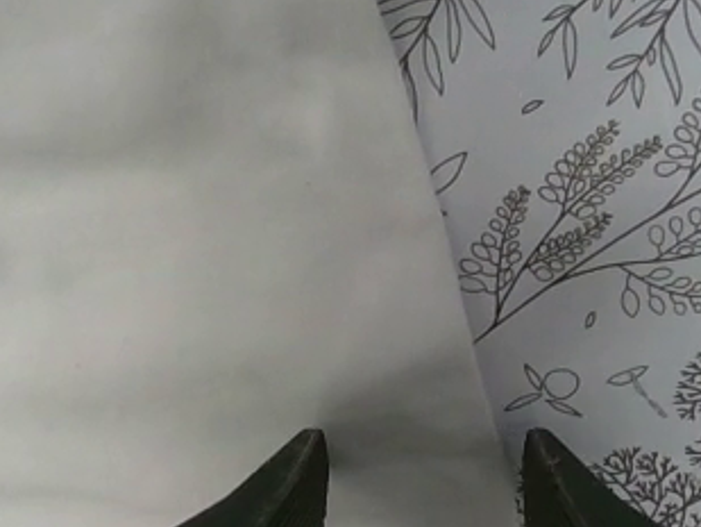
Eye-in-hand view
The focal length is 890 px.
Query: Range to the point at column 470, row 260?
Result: 0.137 m
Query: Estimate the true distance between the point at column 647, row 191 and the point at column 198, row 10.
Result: 0.069 m
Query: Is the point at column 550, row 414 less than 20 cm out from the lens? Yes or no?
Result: yes
